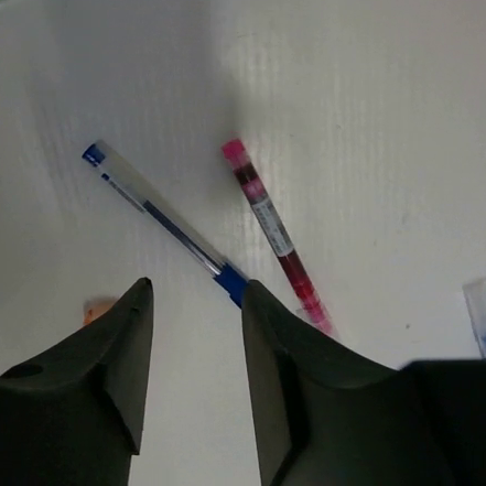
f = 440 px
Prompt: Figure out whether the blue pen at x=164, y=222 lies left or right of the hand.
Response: left

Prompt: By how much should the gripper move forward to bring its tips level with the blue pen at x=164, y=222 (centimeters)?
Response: 5.4 cm

